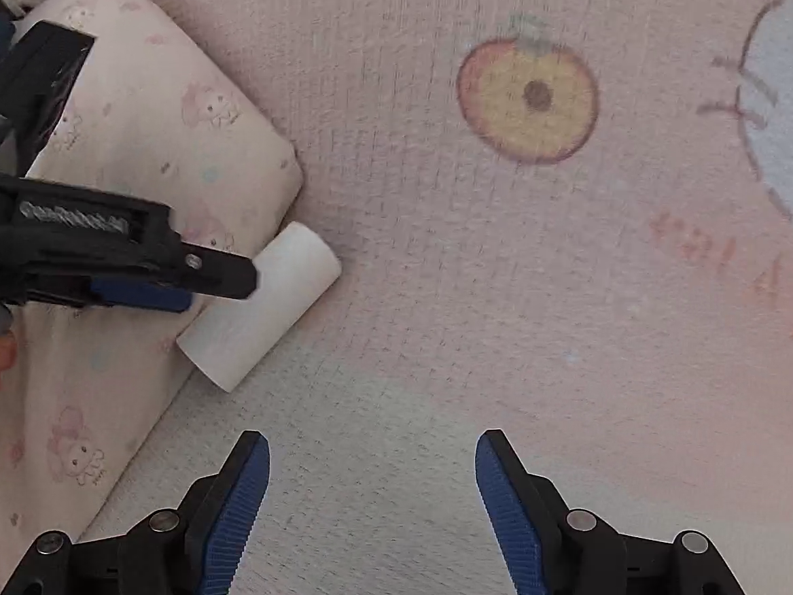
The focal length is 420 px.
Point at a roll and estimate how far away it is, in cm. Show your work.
Position in the image: (261, 307)
Opposite edges: (199, 369), (322, 240)
Size in the image = √((322 − 199)² + (369 − 240)²) = 178 px
True size ≈ 10.0 cm
Distance = focal length × true size / size in the image = 420 × 10.0 / 178 = 23.6 cm
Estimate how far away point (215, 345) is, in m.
0.22
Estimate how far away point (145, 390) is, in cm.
21.5
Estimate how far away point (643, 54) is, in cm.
10.9
